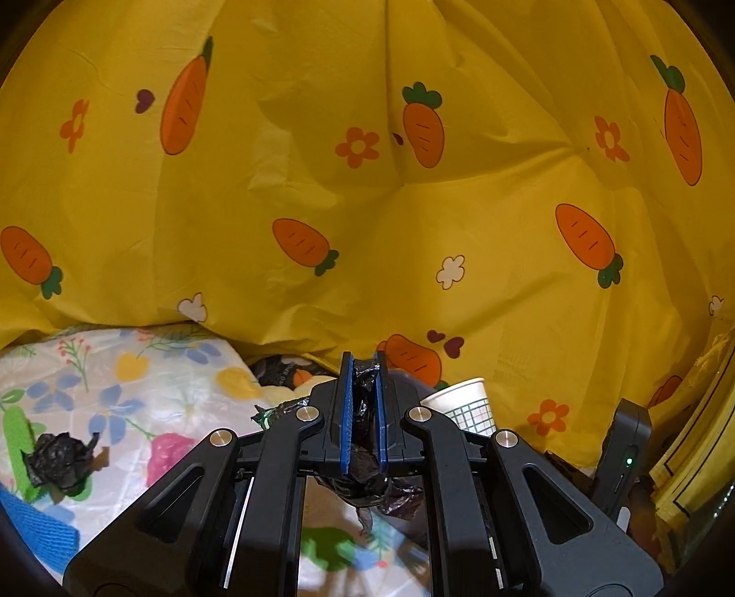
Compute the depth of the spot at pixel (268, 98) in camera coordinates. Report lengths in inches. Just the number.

14.8

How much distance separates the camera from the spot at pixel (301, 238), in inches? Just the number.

20.8

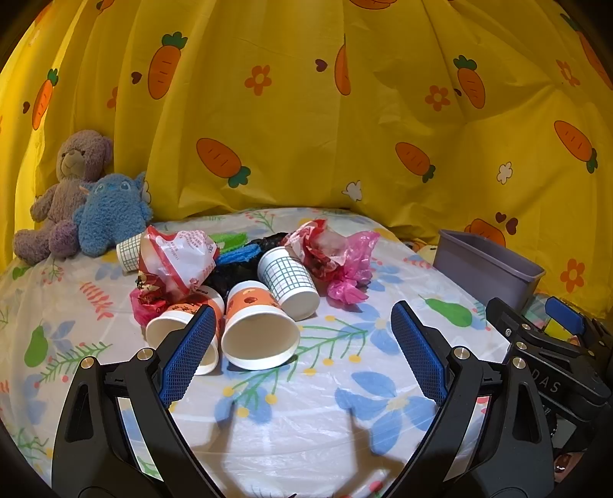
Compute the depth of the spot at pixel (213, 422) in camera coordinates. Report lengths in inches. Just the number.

5.5

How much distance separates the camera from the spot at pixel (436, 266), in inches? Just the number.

16.3

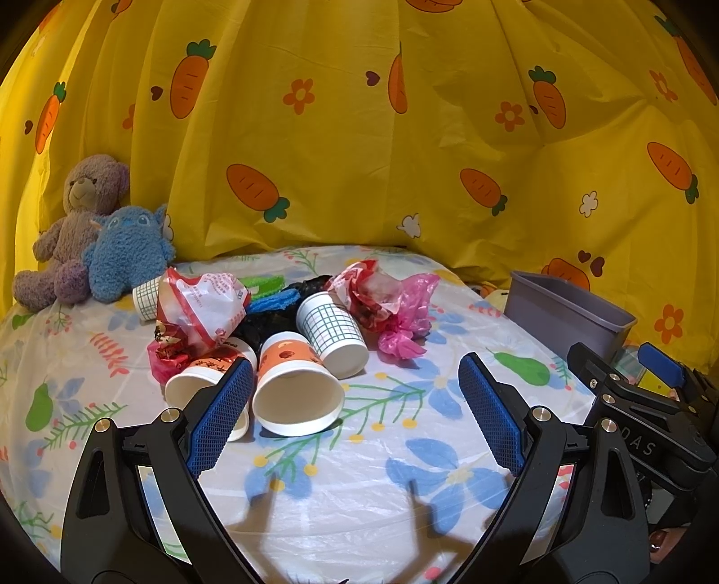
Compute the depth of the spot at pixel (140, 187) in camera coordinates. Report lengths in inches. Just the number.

16.3

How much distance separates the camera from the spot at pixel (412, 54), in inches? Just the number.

17.9

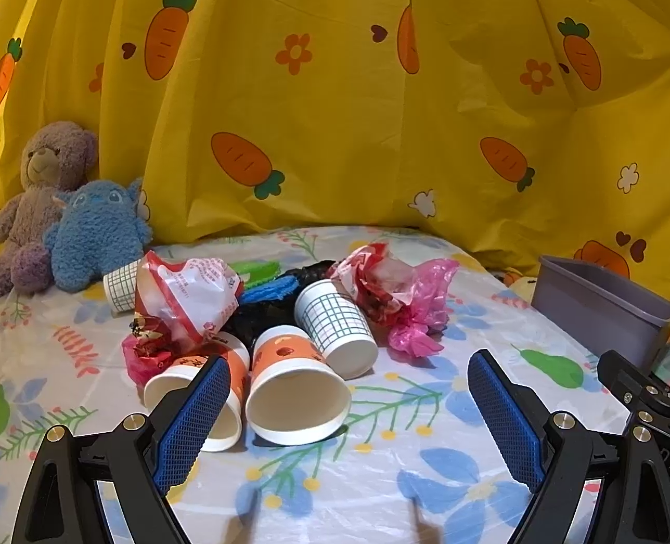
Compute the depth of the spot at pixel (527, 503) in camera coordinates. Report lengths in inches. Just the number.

5.7

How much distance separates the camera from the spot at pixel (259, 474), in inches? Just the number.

7.0

